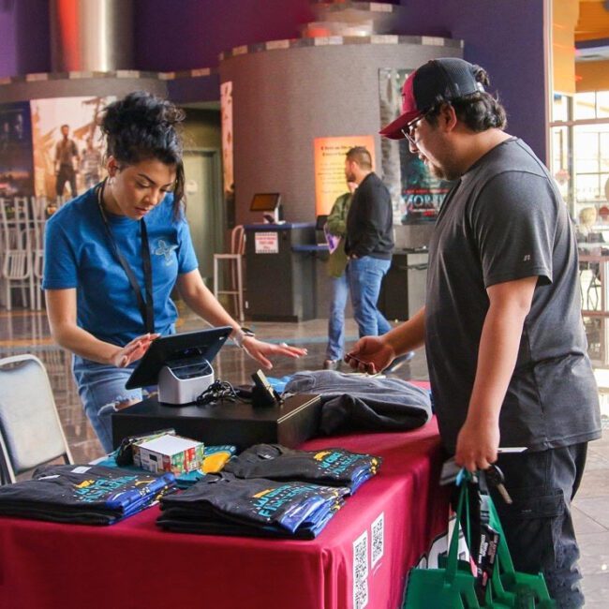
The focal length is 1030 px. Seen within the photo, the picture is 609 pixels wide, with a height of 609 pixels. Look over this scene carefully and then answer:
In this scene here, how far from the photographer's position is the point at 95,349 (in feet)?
8.93

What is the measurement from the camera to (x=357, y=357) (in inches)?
110

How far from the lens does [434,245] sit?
2408mm

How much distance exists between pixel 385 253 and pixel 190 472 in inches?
221

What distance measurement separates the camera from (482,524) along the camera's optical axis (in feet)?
7.08

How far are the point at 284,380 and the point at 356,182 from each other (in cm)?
496

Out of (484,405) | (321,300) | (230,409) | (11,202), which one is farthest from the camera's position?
(11,202)

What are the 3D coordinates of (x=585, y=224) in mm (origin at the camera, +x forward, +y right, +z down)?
(8828, 2401, -685)

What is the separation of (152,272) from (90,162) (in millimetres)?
11159

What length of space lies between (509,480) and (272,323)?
9.21 m

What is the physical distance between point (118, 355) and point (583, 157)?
7164 mm

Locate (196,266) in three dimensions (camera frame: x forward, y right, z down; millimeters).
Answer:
(3225, -338, -119)

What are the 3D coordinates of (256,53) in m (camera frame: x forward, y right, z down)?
(12.05, -0.56, -2.93)

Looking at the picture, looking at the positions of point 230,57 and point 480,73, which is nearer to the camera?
point 480,73

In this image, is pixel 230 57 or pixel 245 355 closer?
pixel 245 355

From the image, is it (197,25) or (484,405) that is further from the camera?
(197,25)

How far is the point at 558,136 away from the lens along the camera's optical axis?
9.30 meters

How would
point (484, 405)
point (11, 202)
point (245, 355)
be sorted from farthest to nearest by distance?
point (11, 202)
point (245, 355)
point (484, 405)

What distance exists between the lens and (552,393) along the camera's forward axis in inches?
87.6

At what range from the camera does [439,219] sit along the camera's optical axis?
245cm

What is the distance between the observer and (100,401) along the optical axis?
2.88m

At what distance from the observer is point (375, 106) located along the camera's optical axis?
38.4 feet

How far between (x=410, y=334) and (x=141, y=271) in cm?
79
